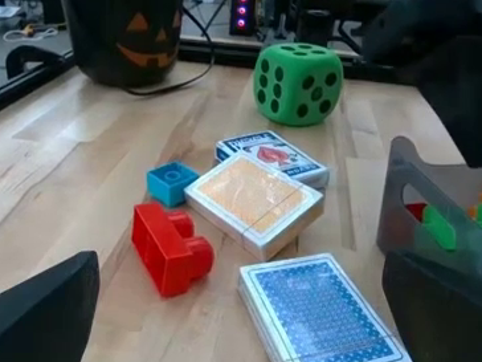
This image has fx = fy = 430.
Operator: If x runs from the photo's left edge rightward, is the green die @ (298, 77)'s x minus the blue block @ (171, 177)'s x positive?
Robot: yes
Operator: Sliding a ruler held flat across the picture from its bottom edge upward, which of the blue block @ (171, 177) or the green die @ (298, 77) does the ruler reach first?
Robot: the blue block
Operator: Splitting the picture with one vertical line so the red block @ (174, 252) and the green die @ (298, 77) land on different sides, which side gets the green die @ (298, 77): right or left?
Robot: right
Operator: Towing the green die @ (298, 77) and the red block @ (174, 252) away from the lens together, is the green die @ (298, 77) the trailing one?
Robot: no
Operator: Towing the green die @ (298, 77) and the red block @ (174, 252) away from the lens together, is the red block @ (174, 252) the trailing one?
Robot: yes
